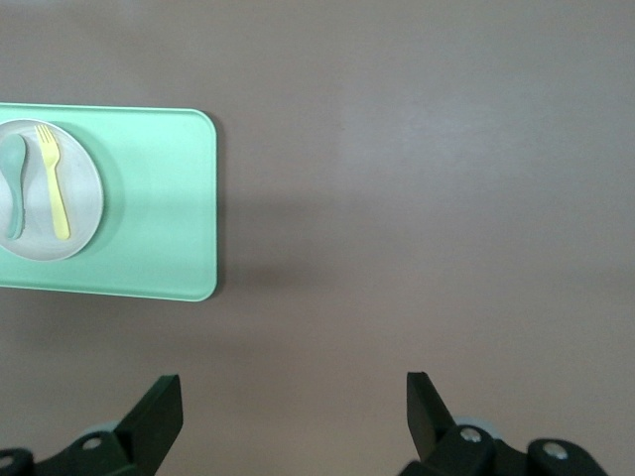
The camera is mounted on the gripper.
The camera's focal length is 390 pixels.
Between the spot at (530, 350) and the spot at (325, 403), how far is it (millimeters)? ~300 millimeters
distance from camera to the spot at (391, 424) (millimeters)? ~568 millimeters
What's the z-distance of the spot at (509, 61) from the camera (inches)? ~18.2 inches
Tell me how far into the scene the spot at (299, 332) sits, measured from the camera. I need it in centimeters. ~55.5 centimeters
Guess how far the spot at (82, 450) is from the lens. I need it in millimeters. ~100 millimeters
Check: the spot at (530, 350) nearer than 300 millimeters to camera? No
